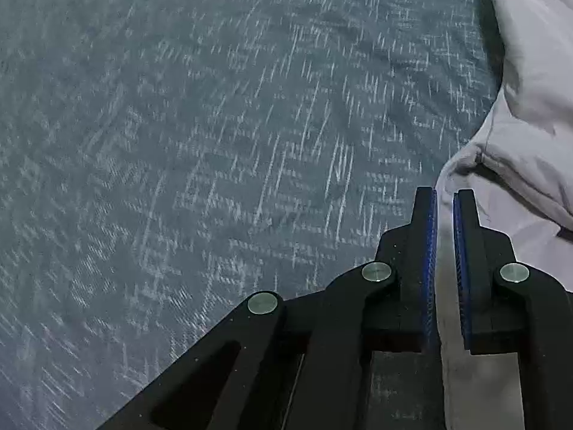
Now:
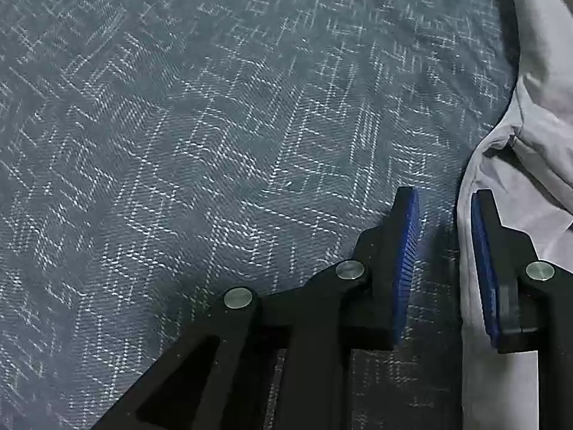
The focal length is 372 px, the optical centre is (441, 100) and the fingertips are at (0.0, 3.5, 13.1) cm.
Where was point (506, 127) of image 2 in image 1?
[472, 146]
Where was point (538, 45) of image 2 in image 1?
[512, 53]
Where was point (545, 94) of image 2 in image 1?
[520, 103]
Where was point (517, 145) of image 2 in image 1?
[487, 161]
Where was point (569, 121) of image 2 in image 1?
[547, 128]
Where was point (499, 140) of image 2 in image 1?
[466, 159]
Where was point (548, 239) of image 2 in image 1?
[535, 246]
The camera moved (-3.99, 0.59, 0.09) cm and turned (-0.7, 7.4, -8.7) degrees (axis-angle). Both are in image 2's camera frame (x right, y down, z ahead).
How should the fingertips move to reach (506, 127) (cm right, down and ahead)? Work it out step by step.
Same point in image 1: (472, 146)
Lens distortion: small
With the camera's turn undone = (472, 146) rotated by (0.7, -7.4, 8.7) degrees = (417, 142)
Disparity in x = 417 - 506 = -89 px
Pixels from centre = 417 - 441 = -24 px
Depth = (focal length × move right - pixels from centre × move ahead) / disparity = (372 × (-3.99) - (-24) × 0.09) / (-89) = (-1484.28 - (-2.16)) / (-89) = -1482.12 / (-89) = 16.7 cm
Right of the camera = (x - centre x) × depth / focal length = (506 - 441) × 16.7 / 372 = 2.9 cm
Down from the camera = (y - centre y) × depth / focal length = (127 - 100) × 16.7 / 372 = 1.2 cm
Offset = (right, down, depth) - fingertips = (2.9, 1.2, 16.7) - (0.0, 3.5, 13.1) = (2.9, -2.3, 3.6) cm
Between the fingers? no
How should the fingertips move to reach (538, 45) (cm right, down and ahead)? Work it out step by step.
Same point in image 1: (512, 53)
Lens distortion: small
With the camera's turn undone = (512, 53) rotated by (0.7, -7.4, 8.7) degrees = (470, 57)
Disparity in x = 470 - 538 = -68 px
Pixels from centre = 470 - 441 = 29 px
Depth = (focal length × move right - pixels from centre × move ahead) / disparity = (372 × (-3.99) - 29 × 0.09) / (-68) = (-1484.28 - 2.61) / (-68) = -1486.89 / (-68) = 21.9 cm
Right of the camera ≈ 5.9 cm
Down from the camera ≈ -3.3 cm
Offset = (right, down, depth) - fingertips = (5.9, -3.3, 21.9) - (0.0, 3.5, 13.1) = (5.9, -6.8, 8.8) cm
Between the fingers? no
